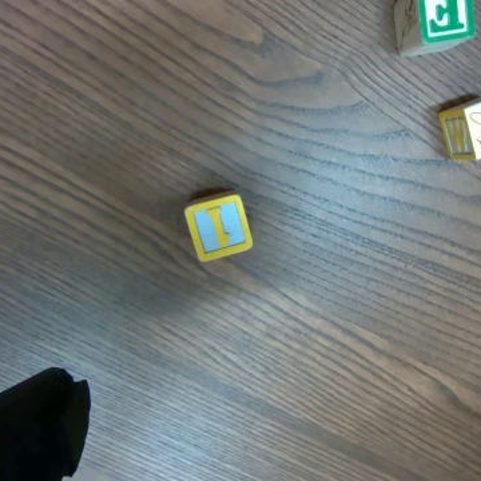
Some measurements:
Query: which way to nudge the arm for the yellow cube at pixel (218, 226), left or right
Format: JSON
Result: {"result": "left"}
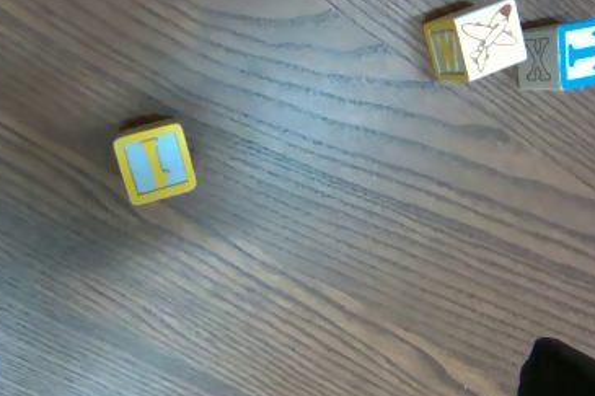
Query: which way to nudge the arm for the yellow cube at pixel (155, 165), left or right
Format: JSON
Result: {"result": "left"}
